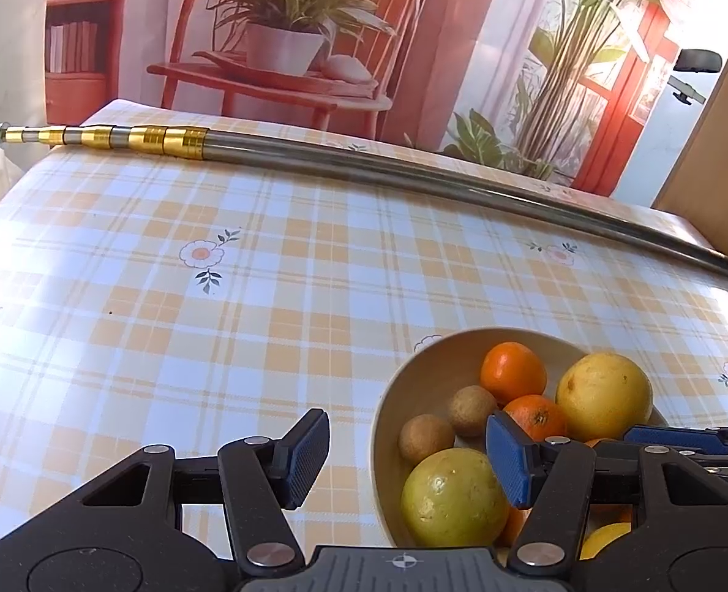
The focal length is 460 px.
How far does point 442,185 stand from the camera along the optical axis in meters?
0.43

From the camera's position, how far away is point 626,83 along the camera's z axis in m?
0.71

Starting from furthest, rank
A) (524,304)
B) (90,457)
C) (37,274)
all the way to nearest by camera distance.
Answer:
(524,304) → (37,274) → (90,457)

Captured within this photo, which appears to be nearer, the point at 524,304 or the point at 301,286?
the point at 301,286

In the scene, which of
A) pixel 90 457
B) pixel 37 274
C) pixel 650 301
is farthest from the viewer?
pixel 650 301

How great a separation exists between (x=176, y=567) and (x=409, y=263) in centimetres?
30.8

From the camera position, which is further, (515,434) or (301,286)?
(301,286)

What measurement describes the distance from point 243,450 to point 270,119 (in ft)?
2.68

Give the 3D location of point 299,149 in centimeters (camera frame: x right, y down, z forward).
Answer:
(-6.1, -13.4, 40.6)

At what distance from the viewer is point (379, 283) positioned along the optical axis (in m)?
0.32

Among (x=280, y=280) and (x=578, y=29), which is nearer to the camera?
(x=280, y=280)

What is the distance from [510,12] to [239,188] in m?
0.60

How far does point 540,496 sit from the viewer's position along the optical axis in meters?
0.07

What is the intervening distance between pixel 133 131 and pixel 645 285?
1.776 feet

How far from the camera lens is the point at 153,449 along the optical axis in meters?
0.09

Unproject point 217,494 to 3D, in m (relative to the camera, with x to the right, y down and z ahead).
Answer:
(-0.033, 0.043, 0.090)

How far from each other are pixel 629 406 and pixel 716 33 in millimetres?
929

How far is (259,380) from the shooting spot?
9.42 inches

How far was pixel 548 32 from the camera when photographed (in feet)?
2.20

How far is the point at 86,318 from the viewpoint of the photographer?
23.9 cm

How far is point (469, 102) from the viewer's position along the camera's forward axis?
781 mm

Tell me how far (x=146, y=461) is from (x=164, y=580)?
0.133 feet

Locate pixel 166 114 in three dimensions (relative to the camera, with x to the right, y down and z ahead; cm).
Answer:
(-24.2, -21.8, 48.8)
